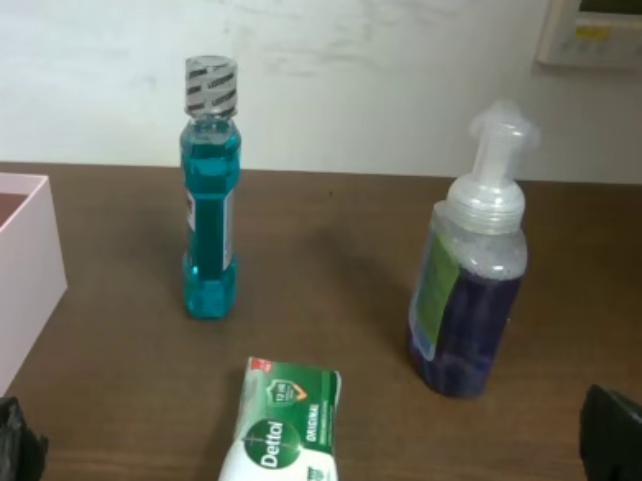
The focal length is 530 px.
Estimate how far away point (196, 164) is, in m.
0.324
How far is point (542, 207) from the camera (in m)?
0.595
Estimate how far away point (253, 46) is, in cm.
56.1
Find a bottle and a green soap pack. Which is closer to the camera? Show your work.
Bottle: at (475, 255), depth ≈ 29.5 cm
Green soap pack: at (278, 480), depth ≈ 24.2 cm
Depths: 24.2 < 29.5
Closer: green soap pack
